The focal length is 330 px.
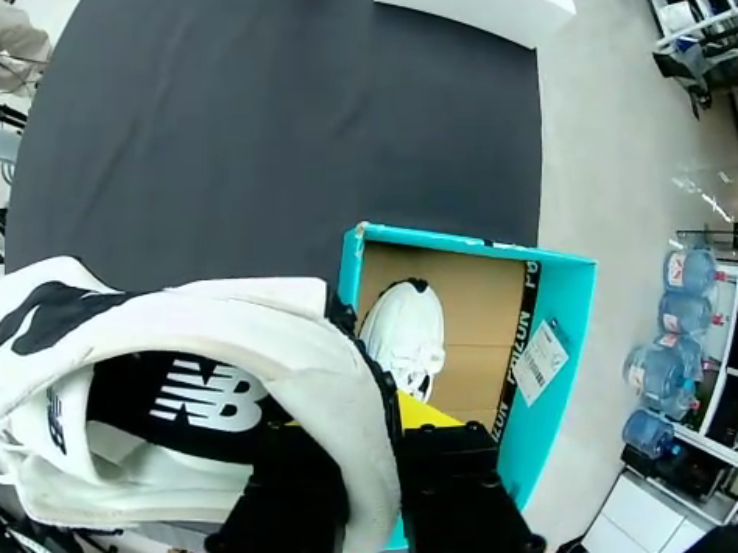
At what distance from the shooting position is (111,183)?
1.197 ft

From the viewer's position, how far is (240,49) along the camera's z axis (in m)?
0.38

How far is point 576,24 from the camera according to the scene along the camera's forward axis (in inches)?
50.64

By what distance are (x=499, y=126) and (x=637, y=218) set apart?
5.651 feet

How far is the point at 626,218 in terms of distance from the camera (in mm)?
1432

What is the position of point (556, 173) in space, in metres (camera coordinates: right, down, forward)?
(0.891, -0.489, 1.321)

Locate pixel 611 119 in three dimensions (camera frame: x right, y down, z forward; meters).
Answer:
(1.423, -0.927, 1.371)

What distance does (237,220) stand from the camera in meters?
0.41

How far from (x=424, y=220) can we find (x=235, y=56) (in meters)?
0.38

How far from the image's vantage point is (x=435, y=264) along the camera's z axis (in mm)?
447

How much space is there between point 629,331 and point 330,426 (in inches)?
85.46

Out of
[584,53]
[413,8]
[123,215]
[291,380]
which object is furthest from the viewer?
[584,53]

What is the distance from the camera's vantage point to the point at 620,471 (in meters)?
1.69

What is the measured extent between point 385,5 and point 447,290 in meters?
0.48

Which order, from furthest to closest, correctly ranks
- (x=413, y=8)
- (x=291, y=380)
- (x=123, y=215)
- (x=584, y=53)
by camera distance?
(x=584, y=53) > (x=413, y=8) > (x=123, y=215) > (x=291, y=380)

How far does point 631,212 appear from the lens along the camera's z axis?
1.44 m

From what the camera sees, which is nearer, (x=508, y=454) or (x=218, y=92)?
(x=218, y=92)

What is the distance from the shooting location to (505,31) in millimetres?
416

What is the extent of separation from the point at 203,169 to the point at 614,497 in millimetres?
3207

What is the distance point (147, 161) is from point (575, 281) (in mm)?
607

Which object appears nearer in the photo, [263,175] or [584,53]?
[263,175]

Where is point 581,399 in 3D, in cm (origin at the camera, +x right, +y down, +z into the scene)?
(120.4, 70.7, 148.4)

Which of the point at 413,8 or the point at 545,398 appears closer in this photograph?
the point at 545,398
